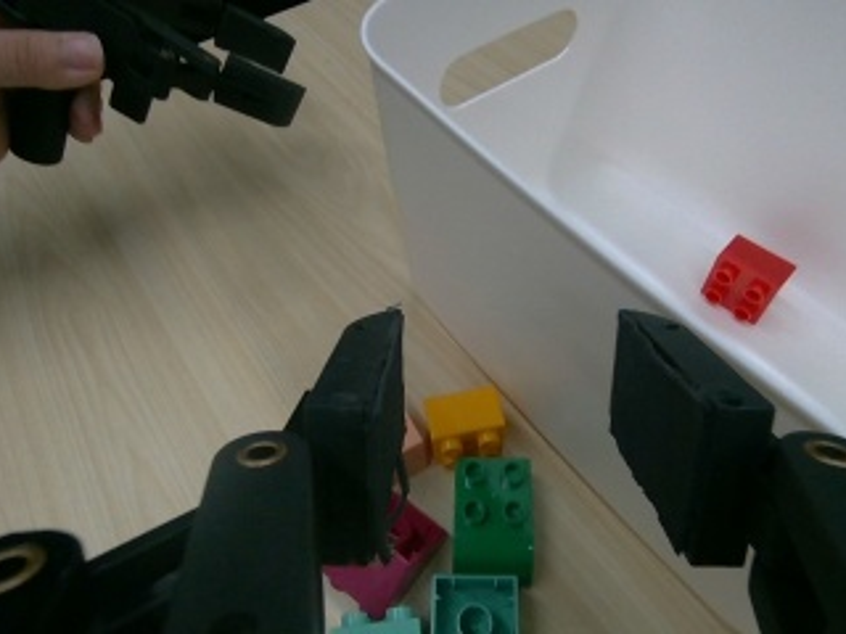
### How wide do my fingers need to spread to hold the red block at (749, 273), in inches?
It measures about 1.2 inches.

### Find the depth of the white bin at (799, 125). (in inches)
Maybe 10.4 inches.

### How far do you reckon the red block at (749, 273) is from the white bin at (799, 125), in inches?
approx 2.8 inches

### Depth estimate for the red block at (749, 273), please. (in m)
About 0.272 metres.

